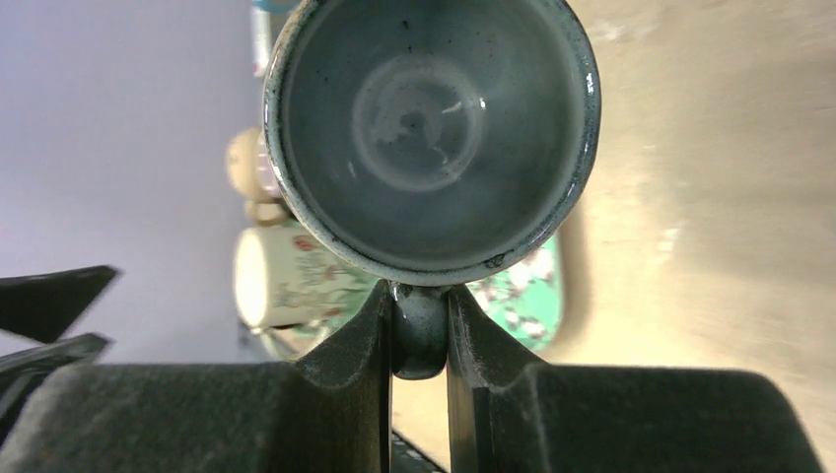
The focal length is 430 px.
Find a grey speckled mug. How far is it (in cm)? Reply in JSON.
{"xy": [434, 94], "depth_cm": 12.0}
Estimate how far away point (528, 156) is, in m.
0.117
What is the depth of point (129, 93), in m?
0.627
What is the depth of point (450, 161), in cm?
12.4
